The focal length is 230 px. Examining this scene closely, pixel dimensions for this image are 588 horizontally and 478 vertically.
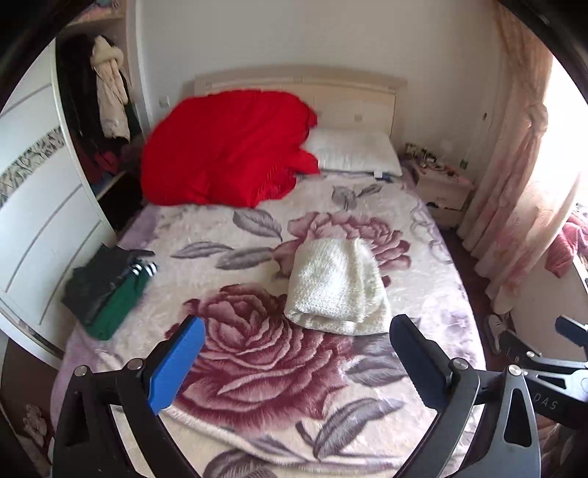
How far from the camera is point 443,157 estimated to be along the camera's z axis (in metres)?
1.400

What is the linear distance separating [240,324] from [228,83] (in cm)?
149.3

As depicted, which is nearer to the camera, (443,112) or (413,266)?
(413,266)

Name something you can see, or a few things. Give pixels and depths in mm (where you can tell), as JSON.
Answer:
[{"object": "wardrobe", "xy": [40, 205]}, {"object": "bed", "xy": [257, 368], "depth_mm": 511}, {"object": "red quilt", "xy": [228, 150], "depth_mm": 913}, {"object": "nightstand", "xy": [445, 191], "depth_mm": 1322}, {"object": "folded white knitted garment", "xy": [336, 287], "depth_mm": 573}, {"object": "white pillow", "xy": [353, 150], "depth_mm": 1200}]

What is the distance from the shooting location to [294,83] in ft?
3.803

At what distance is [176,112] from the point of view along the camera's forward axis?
1.016 meters

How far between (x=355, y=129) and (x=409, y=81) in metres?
0.570

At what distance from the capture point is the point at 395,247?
2.649ft

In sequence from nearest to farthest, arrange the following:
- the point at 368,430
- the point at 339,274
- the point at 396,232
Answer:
the point at 368,430 → the point at 339,274 → the point at 396,232

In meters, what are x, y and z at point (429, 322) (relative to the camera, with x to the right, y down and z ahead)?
(0.413, 0.226, 0.591)

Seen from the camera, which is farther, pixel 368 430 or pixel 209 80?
pixel 209 80

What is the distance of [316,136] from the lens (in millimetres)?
1238

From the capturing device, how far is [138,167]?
154.6 cm

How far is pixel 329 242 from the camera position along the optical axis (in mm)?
680

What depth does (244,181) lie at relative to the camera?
2.954 ft

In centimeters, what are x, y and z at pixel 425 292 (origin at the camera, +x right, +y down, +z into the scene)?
(43.6, 14.2, 66.9)

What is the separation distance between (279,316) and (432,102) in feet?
5.606

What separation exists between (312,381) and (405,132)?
1668 millimetres
